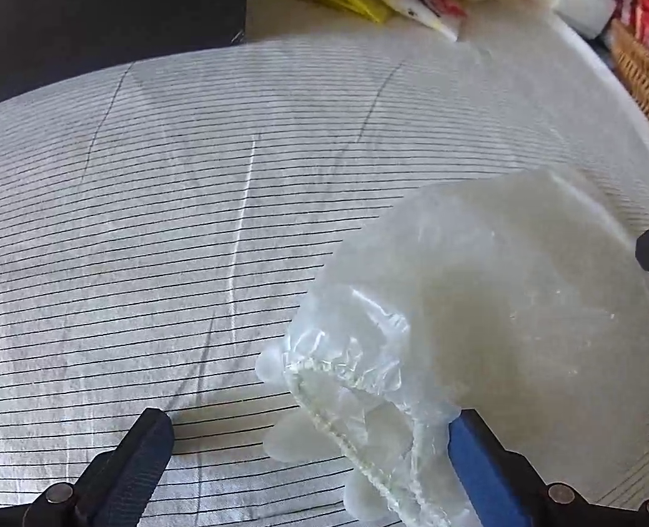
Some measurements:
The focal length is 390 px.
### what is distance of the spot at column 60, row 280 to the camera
4.9 inches

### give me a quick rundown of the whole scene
A two-fingered gripper with dark fingers is over a white cloth with thin dark stripes, next to a translucent plastic item with a gathered edge. A flat black object sits at the top left. Some colorful items and part of a wicker basket show along the top and right edges.

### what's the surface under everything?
White cloth with thin dark stripes

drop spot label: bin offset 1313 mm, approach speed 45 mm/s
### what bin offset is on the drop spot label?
The bin offset is 1313 mm.

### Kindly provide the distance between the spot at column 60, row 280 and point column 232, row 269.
2.8 inches

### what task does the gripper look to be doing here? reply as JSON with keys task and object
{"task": "handling or picking up an item", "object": "translucent white plastic item with a gathered, ruffled edge"}

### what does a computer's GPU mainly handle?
Graphics and parallel computation

